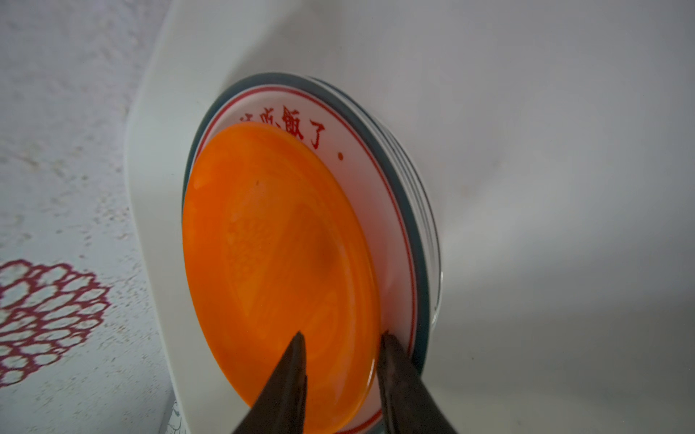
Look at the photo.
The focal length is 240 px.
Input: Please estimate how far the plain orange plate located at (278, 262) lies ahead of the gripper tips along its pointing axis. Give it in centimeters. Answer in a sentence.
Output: Measured along the approach axis, the fingertips are short of the plain orange plate located at (278, 262) by 4.7 centimeters.
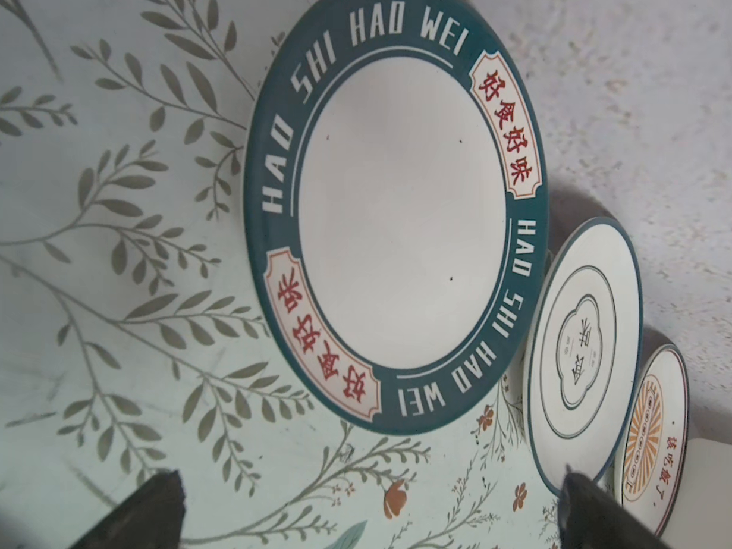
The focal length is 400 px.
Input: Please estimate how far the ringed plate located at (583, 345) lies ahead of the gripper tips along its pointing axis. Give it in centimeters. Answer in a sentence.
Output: Measured along the approach axis, the fingertips are short of the ringed plate located at (583, 345) by 17.4 centimeters.
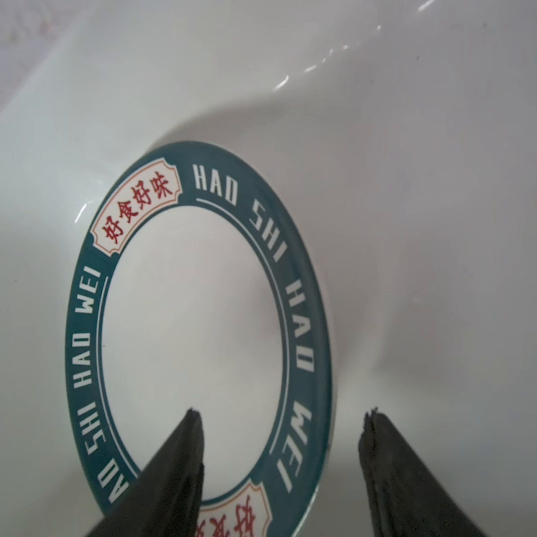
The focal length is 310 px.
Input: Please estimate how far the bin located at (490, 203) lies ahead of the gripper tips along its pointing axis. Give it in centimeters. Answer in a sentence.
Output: Measured along the approach axis, the fingertips are short of the bin located at (490, 203) by 3.6 centimeters.
